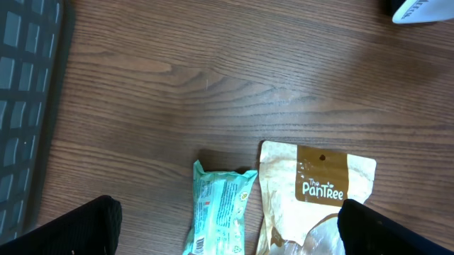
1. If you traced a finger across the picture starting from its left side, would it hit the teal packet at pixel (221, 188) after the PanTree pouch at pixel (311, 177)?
no
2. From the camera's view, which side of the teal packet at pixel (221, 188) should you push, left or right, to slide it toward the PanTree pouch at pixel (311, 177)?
left
